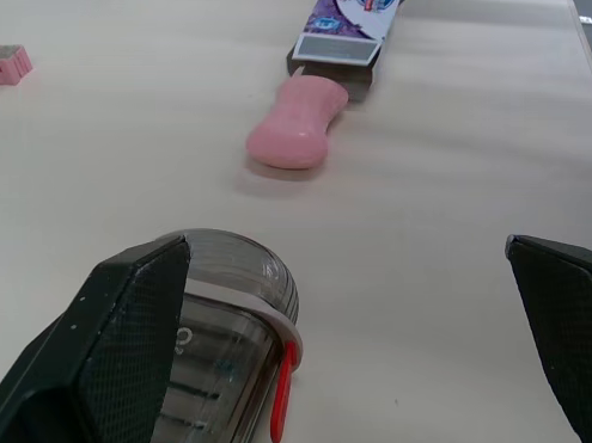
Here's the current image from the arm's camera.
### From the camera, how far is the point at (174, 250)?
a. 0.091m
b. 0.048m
a

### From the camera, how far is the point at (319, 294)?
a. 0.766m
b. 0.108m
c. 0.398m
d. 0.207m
d

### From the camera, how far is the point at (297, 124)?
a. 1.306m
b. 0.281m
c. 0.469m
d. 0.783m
b

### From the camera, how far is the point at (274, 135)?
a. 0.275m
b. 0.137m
a

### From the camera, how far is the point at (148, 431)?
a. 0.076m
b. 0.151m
a

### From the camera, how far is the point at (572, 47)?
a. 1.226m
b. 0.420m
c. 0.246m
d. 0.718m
b

